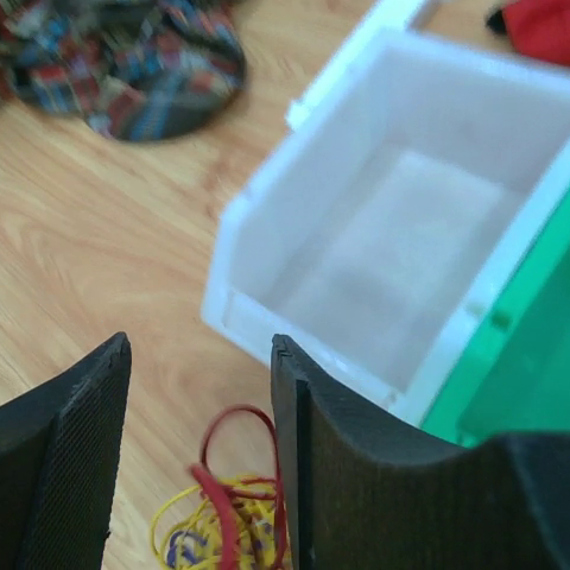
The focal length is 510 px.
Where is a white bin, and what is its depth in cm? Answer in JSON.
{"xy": [385, 216], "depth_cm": 30.7}
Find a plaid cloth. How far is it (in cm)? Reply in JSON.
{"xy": [124, 62], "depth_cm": 39.5}
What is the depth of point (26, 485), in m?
0.070
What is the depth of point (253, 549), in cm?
24.6
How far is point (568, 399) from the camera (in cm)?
23.8
